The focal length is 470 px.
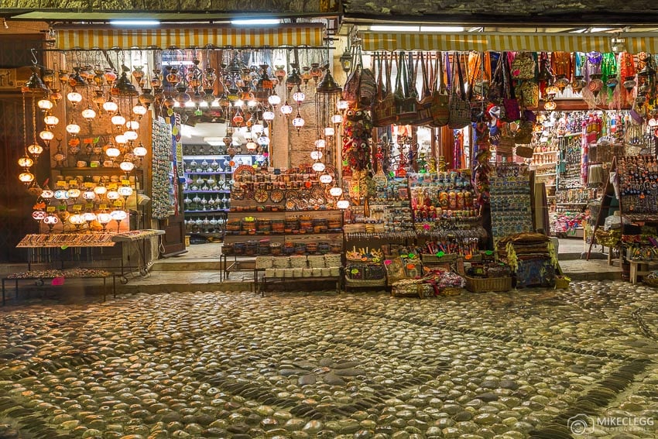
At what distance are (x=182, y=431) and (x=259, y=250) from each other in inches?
205

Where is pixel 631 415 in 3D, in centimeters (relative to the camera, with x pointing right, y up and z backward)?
(203, -131, -316)

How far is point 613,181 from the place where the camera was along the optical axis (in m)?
8.83

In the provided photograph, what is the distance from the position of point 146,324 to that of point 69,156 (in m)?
5.49

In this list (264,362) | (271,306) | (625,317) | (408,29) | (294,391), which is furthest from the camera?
(408,29)

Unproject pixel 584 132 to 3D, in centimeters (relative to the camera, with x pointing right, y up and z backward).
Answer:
(702, 241, -1296)

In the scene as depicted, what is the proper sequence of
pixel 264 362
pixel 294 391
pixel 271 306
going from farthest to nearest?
pixel 271 306 > pixel 264 362 > pixel 294 391

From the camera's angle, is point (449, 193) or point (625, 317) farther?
point (449, 193)

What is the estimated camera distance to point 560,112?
13289mm

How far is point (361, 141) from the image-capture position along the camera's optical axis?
27.1 ft

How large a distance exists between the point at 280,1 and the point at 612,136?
10.2 metres

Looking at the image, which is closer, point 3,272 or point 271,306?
point 271,306

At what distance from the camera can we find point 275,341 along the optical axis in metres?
5.02

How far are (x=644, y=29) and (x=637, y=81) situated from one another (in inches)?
109

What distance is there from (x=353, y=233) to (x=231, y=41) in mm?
4067

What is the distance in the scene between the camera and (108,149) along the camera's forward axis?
339 inches

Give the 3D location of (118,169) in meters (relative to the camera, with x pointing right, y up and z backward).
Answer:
(-4.20, 1.01, -9.41)

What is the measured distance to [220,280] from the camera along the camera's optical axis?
823 centimetres

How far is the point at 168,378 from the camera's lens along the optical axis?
402cm

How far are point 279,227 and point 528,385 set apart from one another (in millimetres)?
5643

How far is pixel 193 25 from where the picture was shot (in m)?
5.77

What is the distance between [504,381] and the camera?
3779 mm

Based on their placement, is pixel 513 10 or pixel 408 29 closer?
pixel 513 10
